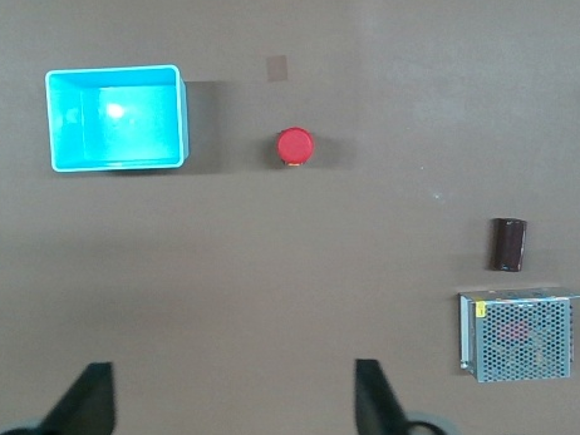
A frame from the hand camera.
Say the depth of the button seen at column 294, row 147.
51.5 centimetres
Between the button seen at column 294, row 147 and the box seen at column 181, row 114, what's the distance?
12.5 centimetres
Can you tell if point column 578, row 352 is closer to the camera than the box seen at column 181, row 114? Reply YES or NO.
NO
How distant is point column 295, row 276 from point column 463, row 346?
22.5 centimetres
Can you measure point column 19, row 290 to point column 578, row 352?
70.3 centimetres
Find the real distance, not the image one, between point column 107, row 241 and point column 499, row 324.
47.9 centimetres
